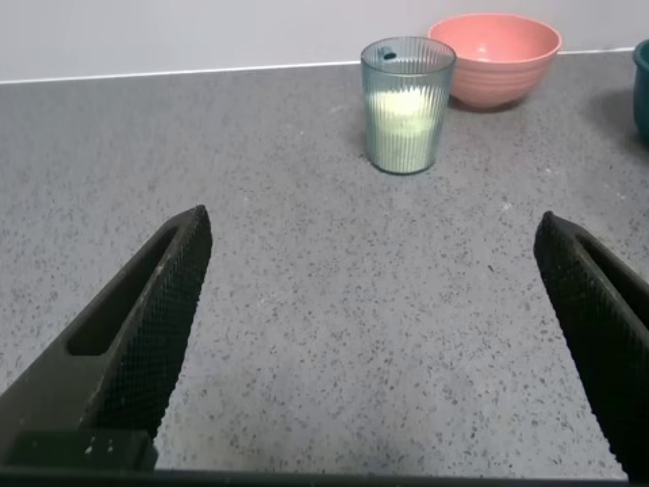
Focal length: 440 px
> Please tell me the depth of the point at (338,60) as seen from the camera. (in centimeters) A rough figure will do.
Roughly 64 centimeters.
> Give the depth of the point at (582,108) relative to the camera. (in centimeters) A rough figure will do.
It's roughly 51 centimeters from the lens.
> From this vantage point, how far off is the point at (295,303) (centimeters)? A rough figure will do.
Around 34 centimeters.
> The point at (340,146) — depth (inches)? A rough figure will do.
The point at (340,146) sits about 19 inches away.
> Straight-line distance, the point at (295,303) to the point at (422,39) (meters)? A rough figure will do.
Somewhere around 0.28 meters.
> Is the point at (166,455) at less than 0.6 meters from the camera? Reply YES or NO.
YES
